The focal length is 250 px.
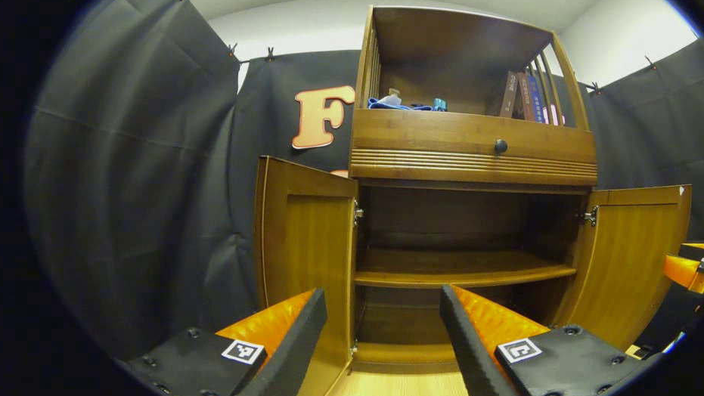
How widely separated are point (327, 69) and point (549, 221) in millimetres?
1141

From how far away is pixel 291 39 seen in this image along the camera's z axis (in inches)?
44.23

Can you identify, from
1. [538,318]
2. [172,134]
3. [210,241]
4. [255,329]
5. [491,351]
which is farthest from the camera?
[210,241]

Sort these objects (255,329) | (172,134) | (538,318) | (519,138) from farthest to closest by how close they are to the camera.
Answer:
1. (172,134)
2. (538,318)
3. (519,138)
4. (255,329)

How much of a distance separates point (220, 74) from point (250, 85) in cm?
20.1

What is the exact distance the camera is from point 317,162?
96.6 cm

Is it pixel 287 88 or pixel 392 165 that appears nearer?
pixel 392 165

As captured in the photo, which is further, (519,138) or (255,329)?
(519,138)

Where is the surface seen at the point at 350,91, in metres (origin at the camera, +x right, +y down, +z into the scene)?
(-0.016, -0.520, 0.956)

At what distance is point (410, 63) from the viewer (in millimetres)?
769

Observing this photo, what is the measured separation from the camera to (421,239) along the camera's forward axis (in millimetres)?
754

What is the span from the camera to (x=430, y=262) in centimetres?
59.2

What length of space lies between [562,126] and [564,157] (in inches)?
3.16

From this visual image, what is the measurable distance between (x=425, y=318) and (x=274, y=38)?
185.3 cm

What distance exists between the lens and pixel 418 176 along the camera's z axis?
1.346ft

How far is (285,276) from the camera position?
0.736 ft

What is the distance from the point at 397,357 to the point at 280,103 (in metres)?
1.191

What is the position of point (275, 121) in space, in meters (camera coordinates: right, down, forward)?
(-0.356, -0.389, 1.016)

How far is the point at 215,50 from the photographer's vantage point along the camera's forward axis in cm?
76.5

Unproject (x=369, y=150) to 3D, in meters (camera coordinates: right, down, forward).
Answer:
(0.031, -0.099, 0.431)

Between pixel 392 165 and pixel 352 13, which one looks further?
pixel 352 13

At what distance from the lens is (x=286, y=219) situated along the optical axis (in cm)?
22.6

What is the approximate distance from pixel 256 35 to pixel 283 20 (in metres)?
0.228
